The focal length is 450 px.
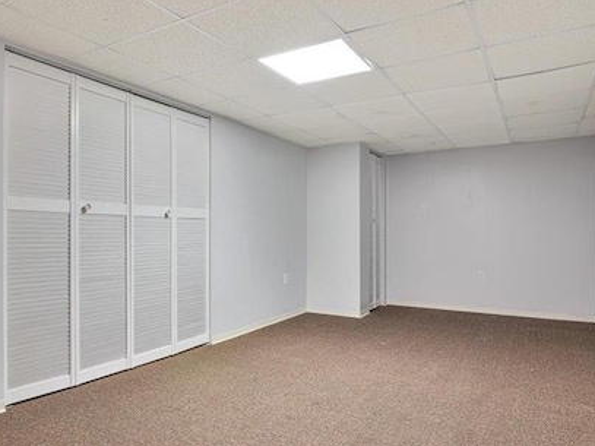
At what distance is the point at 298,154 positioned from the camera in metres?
5.98

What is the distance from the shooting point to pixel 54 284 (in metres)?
2.88

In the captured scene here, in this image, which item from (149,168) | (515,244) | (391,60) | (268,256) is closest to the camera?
(391,60)

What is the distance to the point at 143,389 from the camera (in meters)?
3.03

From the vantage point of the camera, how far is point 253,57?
9.71 feet

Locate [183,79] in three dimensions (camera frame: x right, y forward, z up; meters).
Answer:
(-0.87, 3.34, 1.08)

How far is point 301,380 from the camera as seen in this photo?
3344 millimetres

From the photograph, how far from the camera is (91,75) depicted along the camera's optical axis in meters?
3.14

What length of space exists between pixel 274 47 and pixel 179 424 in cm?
232

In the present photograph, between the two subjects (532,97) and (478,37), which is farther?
(532,97)

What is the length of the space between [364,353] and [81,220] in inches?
106

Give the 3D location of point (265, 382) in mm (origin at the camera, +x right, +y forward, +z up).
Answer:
(-248, 3282, -1169)

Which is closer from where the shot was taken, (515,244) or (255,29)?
(255,29)

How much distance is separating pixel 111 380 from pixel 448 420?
2278 millimetres

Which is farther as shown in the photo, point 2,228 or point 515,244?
point 515,244

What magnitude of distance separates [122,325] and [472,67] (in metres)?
3.18

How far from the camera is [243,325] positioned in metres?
4.82

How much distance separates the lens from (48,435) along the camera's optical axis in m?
2.29

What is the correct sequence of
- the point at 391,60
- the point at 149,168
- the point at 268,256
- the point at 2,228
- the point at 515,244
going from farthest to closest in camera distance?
the point at 515,244 → the point at 268,256 → the point at 149,168 → the point at 391,60 → the point at 2,228

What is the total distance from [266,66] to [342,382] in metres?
2.33

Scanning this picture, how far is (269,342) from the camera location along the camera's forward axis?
4.46 m

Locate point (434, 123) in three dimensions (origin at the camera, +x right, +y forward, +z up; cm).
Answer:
(141, 491, 104)

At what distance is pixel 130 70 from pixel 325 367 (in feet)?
8.96
